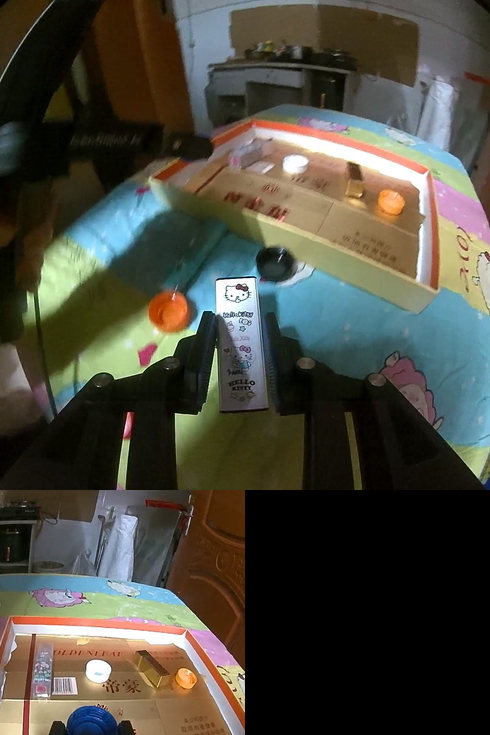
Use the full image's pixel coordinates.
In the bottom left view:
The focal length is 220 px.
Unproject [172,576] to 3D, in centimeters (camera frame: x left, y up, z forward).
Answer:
(-29.4, 22.3, 125.5)

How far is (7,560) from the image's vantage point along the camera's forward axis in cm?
154.6

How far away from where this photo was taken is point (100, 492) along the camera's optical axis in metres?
1.91

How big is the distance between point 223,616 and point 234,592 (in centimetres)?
11.1

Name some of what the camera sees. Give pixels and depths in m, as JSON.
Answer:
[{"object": "gold box floor", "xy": [39, 724], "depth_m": 0.174}]

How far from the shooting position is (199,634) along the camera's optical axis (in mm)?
466

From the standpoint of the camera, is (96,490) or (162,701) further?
(96,490)

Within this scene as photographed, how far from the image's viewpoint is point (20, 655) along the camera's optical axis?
259mm

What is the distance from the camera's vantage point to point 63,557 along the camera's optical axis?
80.93 inches

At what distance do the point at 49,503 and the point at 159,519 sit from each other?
1.01 meters

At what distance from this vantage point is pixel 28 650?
27.1 centimetres

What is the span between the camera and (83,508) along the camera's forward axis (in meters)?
1.94

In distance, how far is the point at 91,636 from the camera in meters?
0.33

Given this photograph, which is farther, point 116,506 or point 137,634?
point 116,506

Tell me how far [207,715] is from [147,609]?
0.987 ft

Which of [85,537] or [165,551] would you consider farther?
[85,537]

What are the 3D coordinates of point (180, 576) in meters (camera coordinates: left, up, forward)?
(-0.318, 0.210, 1.161)

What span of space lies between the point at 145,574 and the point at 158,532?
0.37 metres
